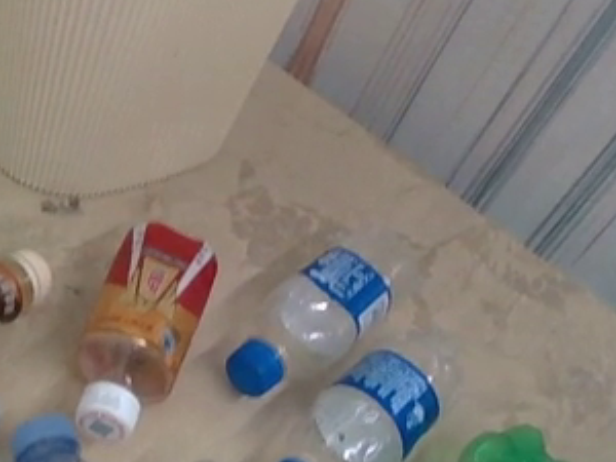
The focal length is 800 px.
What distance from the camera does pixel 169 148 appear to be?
0.56m

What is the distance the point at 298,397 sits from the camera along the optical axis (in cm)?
49.1

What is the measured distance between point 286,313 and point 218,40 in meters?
0.17

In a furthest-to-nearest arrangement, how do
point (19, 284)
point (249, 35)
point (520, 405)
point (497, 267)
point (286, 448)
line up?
point (497, 267) → point (520, 405) → point (249, 35) → point (286, 448) → point (19, 284)

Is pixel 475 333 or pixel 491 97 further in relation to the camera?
pixel 491 97

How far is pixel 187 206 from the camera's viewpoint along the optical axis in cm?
57.8

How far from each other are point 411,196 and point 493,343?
156mm

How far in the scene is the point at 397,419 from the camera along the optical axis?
0.44 metres

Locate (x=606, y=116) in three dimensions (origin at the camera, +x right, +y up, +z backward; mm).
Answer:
(251, 97, -716)

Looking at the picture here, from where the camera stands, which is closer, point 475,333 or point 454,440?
point 454,440

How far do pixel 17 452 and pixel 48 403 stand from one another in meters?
0.06

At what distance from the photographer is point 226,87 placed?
530 mm

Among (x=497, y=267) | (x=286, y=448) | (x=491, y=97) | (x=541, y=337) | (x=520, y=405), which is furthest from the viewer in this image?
(x=491, y=97)

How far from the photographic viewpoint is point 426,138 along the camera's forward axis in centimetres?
81.1

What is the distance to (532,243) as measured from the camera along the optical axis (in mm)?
797

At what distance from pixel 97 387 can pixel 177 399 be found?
0.240ft

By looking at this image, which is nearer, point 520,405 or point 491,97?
point 520,405

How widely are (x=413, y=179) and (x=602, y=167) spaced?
6.42 inches

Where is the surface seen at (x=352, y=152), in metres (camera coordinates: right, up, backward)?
(0.037, 0.069, -0.719)

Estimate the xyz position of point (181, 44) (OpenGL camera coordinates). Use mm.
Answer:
(-74, 108, -460)

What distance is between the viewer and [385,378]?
45.3 cm

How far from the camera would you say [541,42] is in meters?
0.72

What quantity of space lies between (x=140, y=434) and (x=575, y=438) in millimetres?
309
